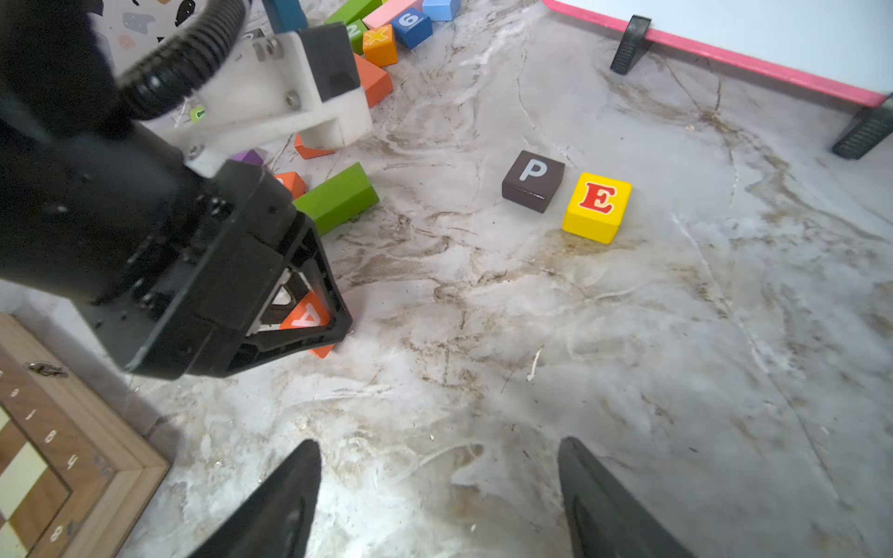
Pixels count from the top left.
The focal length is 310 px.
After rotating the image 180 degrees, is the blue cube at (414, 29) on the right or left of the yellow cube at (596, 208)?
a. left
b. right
b
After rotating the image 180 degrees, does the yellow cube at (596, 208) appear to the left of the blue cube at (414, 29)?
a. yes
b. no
a
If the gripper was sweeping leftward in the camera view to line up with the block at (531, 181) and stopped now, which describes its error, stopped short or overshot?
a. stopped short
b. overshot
b
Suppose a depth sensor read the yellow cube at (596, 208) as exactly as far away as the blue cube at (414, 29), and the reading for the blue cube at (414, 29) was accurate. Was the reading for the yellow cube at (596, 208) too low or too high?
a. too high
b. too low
a
